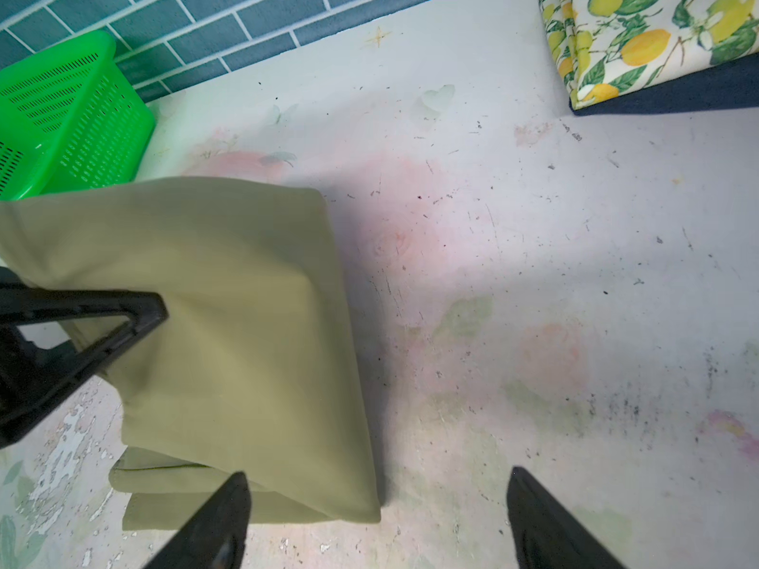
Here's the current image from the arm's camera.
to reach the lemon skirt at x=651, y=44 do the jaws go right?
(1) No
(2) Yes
(2)

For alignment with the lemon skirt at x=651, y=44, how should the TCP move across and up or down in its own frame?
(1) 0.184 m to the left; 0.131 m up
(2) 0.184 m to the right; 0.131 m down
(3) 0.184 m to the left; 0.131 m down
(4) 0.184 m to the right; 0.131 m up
(4)

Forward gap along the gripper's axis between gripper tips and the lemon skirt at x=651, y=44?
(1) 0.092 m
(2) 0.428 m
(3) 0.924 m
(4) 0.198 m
(4)

